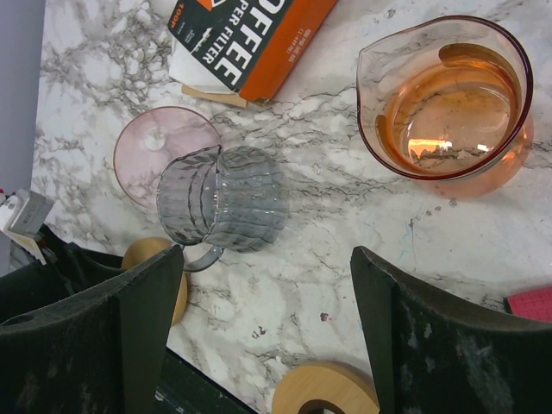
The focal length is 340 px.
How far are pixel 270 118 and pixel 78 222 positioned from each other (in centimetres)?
41.4

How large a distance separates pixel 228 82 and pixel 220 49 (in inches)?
1.30

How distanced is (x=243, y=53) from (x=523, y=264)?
28.0 cm

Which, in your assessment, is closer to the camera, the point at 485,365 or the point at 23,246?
the point at 485,365

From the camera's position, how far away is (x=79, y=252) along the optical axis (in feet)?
1.126

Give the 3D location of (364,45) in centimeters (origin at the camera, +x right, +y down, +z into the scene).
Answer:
(7.5, -14.4, 29.5)

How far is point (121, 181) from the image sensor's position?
49.6cm

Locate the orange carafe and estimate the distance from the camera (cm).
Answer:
(448, 103), 26.0 cm

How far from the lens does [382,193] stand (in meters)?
0.291

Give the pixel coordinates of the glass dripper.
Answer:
(223,205)

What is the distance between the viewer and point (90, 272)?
35.3 cm

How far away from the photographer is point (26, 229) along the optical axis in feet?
1.075

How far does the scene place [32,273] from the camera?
346mm

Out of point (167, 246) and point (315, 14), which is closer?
point (315, 14)

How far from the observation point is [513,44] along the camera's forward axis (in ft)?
0.485

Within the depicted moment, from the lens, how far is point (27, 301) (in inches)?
13.18

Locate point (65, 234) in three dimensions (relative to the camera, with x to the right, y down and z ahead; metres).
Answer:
(-0.377, 0.044, 0.594)

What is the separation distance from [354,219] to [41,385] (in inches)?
10.57

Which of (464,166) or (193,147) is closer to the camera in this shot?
(464,166)
